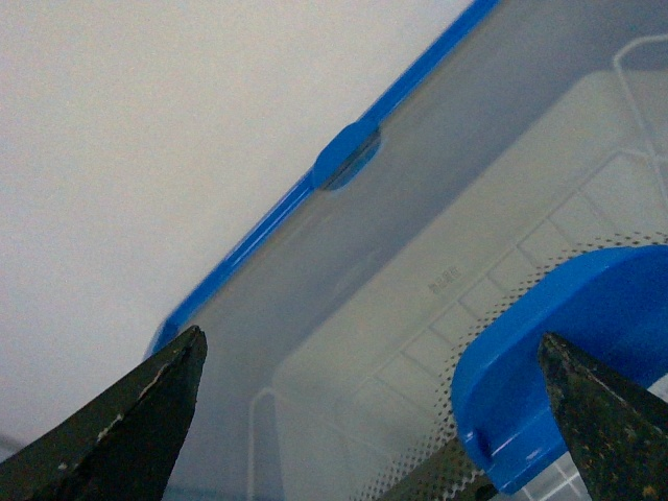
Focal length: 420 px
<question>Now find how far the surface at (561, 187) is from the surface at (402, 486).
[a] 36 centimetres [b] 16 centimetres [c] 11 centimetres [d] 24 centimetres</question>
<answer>[a] 36 centimetres</answer>
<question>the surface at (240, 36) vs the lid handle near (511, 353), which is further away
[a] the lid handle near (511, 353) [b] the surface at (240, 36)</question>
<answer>[b] the surface at (240, 36)</answer>
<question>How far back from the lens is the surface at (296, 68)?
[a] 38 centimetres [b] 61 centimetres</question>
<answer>[a] 38 centimetres</answer>
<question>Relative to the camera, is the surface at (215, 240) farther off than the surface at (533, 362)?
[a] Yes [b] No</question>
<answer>[a] Yes</answer>
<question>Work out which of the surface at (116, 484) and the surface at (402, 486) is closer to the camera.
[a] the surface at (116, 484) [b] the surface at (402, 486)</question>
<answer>[a] the surface at (116, 484)</answer>
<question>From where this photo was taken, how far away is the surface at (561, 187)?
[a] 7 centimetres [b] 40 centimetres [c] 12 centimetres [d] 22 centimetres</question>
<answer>[b] 40 centimetres</answer>
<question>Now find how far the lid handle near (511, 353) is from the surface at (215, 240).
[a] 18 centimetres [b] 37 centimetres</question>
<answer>[b] 37 centimetres</answer>
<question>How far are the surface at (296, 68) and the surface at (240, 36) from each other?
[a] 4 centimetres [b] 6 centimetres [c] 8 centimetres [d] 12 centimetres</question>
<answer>[b] 6 centimetres</answer>
